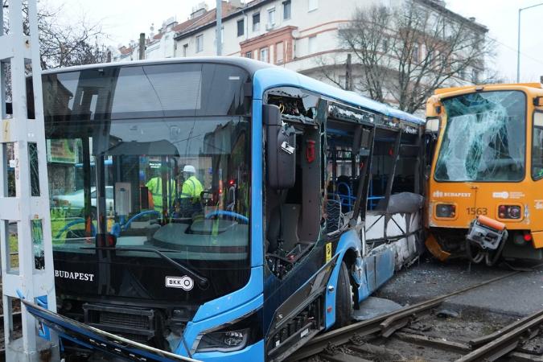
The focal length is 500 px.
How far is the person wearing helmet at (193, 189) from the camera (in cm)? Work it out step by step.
Endpoints: (193, 166), (189, 213)
Physical size: about 35.9 cm
Apparent size = sqrt((193 - 189)^2 + (213 - 166)^2) = 47 px
Depth = focal length * physical size / apparent size = 500 * 35.9 / 47 = 381.9 cm
